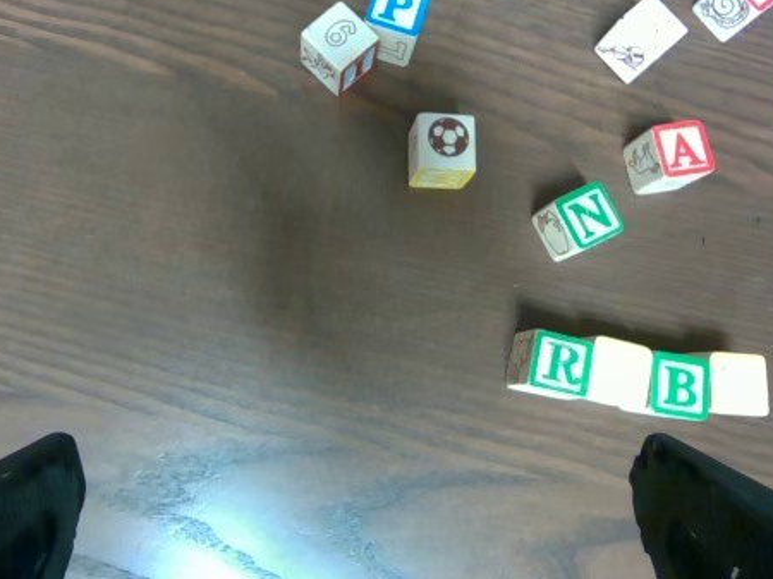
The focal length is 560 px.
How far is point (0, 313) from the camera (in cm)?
27.9
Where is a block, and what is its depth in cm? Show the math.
Position in the image: (339, 43)
Endpoints: (313, 23), (363, 73)
Size in pixels = √((363 - 313)² + (73 - 23)²) = 71 px
True size ≈ 3.7 cm
Depth = focal length × true size / size in pixels = 560 × 3.7 / 71 = 29.2 cm
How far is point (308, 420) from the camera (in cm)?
28.2
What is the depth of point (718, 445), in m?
0.298
